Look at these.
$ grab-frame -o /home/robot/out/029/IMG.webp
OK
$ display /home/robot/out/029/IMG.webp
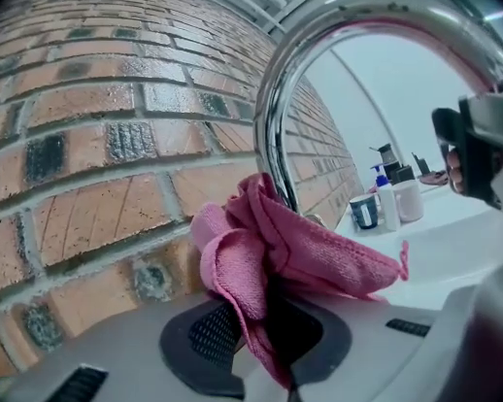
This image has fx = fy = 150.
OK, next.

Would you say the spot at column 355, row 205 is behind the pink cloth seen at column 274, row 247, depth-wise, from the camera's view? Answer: yes
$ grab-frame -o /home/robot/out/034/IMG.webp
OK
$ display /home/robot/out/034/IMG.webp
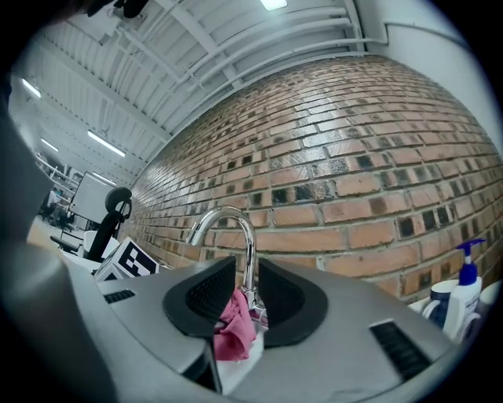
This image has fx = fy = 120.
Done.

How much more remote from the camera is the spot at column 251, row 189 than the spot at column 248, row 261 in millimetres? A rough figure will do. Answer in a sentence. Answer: Taking the spot at column 248, row 261 as the reference, the spot at column 251, row 189 is farther away by 167 millimeters.
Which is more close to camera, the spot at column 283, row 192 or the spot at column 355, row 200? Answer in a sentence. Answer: In the depth comparison of the spot at column 283, row 192 and the spot at column 355, row 200, the closer one is the spot at column 355, row 200.
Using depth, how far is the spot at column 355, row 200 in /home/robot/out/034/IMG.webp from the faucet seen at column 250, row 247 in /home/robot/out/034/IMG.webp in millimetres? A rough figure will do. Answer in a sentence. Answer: The estimated distance from the faucet seen at column 250, row 247 in /home/robot/out/034/IMG.webp to the spot at column 355, row 200 in /home/robot/out/034/IMG.webp is 267 millimeters.
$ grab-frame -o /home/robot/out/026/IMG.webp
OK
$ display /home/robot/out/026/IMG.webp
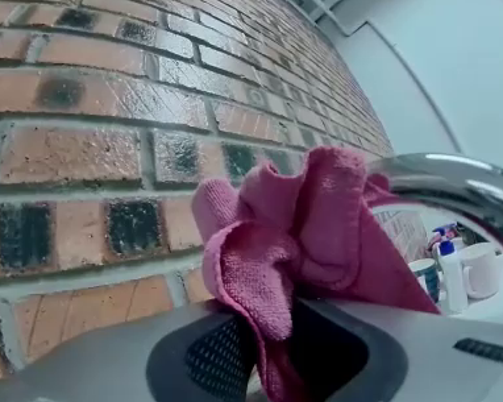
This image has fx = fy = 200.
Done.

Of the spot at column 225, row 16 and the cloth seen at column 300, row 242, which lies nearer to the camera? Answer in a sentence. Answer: Out of the spot at column 225, row 16 and the cloth seen at column 300, row 242, closest to the camera is the cloth seen at column 300, row 242.
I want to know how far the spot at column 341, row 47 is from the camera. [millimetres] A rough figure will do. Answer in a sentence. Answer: The camera is separated from the spot at column 341, row 47 by 1392 millimeters.
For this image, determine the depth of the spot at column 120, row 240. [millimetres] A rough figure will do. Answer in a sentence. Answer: From the lens, the spot at column 120, row 240 is about 131 millimeters away.
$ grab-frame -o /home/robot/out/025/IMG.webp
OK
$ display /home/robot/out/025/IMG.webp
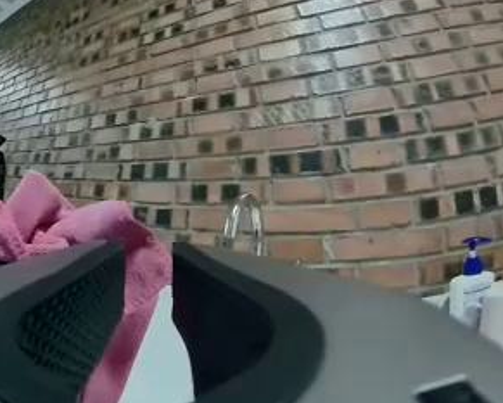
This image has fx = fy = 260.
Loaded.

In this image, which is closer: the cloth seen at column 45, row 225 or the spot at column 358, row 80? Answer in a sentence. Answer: Of the cloth seen at column 45, row 225 and the spot at column 358, row 80, the lower depth value goes to the cloth seen at column 45, row 225.
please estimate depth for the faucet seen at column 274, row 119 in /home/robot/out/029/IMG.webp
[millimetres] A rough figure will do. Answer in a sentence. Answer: Along the camera's viewing axis, the faucet seen at column 274, row 119 in /home/robot/out/029/IMG.webp is 87 millimeters out.
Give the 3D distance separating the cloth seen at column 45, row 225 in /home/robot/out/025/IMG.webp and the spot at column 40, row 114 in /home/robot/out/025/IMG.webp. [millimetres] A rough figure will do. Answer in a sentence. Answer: The direct distance between the cloth seen at column 45, row 225 in /home/robot/out/025/IMG.webp and the spot at column 40, row 114 in /home/robot/out/025/IMG.webp works out to 1063 millimeters.
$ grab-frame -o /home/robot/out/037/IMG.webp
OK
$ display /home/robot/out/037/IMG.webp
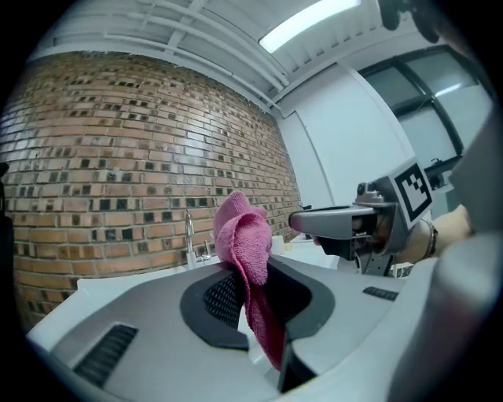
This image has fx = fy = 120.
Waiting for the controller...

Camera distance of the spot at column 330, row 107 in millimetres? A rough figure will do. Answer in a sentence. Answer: The range from the camera to the spot at column 330, row 107 is 1214 millimeters.
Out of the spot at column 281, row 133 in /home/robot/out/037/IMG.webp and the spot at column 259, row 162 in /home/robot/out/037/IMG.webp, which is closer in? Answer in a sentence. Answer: When the spot at column 281, row 133 in /home/robot/out/037/IMG.webp and the spot at column 259, row 162 in /home/robot/out/037/IMG.webp are compared by distance to the camera, the closer is the spot at column 259, row 162 in /home/robot/out/037/IMG.webp.
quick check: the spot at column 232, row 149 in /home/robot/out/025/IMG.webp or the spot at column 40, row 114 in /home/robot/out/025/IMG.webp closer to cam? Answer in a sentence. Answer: Measured from the camera, the closer of the spot at column 232, row 149 in /home/robot/out/025/IMG.webp and the spot at column 40, row 114 in /home/robot/out/025/IMG.webp is the spot at column 232, row 149 in /home/robot/out/025/IMG.webp.
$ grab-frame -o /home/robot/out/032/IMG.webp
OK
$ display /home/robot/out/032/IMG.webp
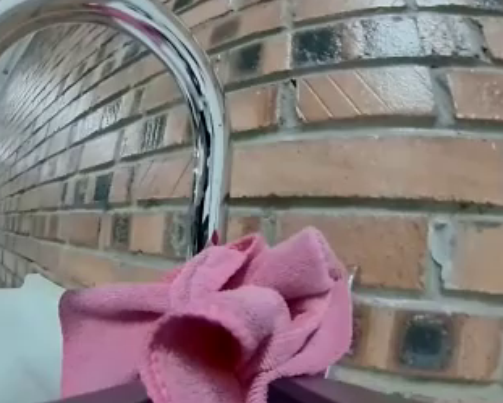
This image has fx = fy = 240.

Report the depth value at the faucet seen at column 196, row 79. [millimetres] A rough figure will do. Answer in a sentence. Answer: Relative to the camera, the faucet seen at column 196, row 79 sits at a depth of 128 millimeters.
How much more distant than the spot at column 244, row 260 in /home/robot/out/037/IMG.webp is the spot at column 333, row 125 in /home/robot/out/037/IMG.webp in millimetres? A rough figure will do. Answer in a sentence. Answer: The depth gap between the spot at column 244, row 260 in /home/robot/out/037/IMG.webp and the farther spot at column 333, row 125 in /home/robot/out/037/IMG.webp is 1147 millimeters.
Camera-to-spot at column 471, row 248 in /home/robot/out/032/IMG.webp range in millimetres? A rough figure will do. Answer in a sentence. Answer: In camera coordinates, the spot at column 471, row 248 in /home/robot/out/032/IMG.webp has a depth of 131 millimeters.
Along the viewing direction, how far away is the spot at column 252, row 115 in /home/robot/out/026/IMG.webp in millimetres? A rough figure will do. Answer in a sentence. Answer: The camera sees the spot at column 252, row 115 in /home/robot/out/026/IMG.webp at a depth of 272 millimeters.
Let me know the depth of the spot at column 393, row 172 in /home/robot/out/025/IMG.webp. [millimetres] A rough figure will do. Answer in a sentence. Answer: From the look of it, the spot at column 393, row 172 in /home/robot/out/025/IMG.webp is 584 millimeters from the camera.
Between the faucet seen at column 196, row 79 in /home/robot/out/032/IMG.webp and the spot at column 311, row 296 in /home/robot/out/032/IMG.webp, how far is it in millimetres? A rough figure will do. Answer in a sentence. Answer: Measured in 3D, the distance from the spot at column 311, row 296 in /home/robot/out/032/IMG.webp to the faucet seen at column 196, row 79 in /home/robot/out/032/IMG.webp is 125 millimeters.
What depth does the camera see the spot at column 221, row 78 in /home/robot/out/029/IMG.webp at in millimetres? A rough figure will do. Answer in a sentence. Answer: The camera's distance to the spot at column 221, row 78 in /home/robot/out/029/IMG.webp comes out to 228 millimeters.
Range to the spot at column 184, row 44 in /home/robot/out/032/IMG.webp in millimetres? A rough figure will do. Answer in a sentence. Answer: The z-distance from the camera to the spot at column 184, row 44 in /home/robot/out/032/IMG.webp is 119 millimeters.
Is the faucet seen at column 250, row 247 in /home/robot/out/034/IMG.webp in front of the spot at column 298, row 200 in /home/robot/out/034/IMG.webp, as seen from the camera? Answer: yes
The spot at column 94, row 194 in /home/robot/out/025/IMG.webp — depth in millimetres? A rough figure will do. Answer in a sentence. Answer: From the lens, the spot at column 94, row 194 in /home/robot/out/025/IMG.webp is about 711 millimeters away.
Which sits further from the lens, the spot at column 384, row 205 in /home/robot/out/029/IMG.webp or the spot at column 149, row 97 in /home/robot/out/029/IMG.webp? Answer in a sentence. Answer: Of the pair the spot at column 149, row 97 in /home/robot/out/029/IMG.webp and the spot at column 384, row 205 in /home/robot/out/029/IMG.webp, the one farther out is the spot at column 384, row 205 in /home/robot/out/029/IMG.webp.
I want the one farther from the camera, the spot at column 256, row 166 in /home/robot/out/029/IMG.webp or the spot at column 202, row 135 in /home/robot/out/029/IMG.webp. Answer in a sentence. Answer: Comparing the spot at column 256, row 166 in /home/robot/out/029/IMG.webp with the spot at column 202, row 135 in /home/robot/out/029/IMG.webp, the object at greater depth is the spot at column 256, row 166 in /home/robot/out/029/IMG.webp.
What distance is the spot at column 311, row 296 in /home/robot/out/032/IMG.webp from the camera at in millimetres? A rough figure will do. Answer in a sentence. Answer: Along the camera's viewing axis, the spot at column 311, row 296 in /home/robot/out/032/IMG.webp is 100 millimeters out.
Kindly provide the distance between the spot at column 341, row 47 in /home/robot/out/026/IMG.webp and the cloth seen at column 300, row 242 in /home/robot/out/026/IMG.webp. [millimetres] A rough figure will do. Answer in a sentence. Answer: Measured point to point, the spot at column 341, row 47 in /home/robot/out/026/IMG.webp and the cloth seen at column 300, row 242 in /home/robot/out/026/IMG.webp are 2052 millimeters apart.
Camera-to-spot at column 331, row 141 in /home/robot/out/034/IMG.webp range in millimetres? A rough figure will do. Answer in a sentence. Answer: The estimated depth of the spot at column 331, row 141 in /home/robot/out/034/IMG.webp from the camera is 307 millimeters.
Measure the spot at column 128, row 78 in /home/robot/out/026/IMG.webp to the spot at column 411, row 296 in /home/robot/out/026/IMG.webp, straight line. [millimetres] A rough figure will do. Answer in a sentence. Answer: In the real scene, the spot at column 128, row 78 in /home/robot/out/026/IMG.webp and the spot at column 411, row 296 in /home/robot/out/026/IMG.webp are separated by 281 millimeters, point to point.
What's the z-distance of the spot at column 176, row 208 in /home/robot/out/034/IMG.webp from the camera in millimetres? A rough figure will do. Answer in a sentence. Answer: From the lens, the spot at column 176, row 208 in /home/robot/out/034/IMG.webp is about 599 millimeters away.
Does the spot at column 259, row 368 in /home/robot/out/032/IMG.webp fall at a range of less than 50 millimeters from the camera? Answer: no
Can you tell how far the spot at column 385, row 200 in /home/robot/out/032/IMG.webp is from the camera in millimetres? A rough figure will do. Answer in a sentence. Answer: The distance between the lens and the spot at column 385, row 200 in /home/robot/out/032/IMG.webp is 164 millimeters.
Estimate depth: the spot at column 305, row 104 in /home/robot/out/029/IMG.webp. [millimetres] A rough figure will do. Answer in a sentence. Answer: The picture puts the spot at column 305, row 104 in /home/robot/out/029/IMG.webp at a depth of 587 millimeters.
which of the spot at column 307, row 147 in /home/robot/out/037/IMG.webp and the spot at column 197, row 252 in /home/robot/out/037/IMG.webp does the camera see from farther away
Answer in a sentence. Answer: Looking at the spot at column 307, row 147 in /home/robot/out/037/IMG.webp and the spot at column 197, row 252 in /home/robot/out/037/IMG.webp, the one further back is the spot at column 307, row 147 in /home/robot/out/037/IMG.webp.
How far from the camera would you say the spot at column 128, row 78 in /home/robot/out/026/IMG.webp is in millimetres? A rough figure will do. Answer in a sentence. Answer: The spot at column 128, row 78 in /home/robot/out/026/IMG.webp sits 168 millimeters from the camera.
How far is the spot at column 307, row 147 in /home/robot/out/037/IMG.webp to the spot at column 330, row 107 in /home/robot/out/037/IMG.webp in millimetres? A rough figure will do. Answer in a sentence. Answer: The estimated distance from the spot at column 330, row 107 in /home/robot/out/037/IMG.webp to the spot at column 307, row 147 in /home/robot/out/037/IMG.webp is 679 millimeters.
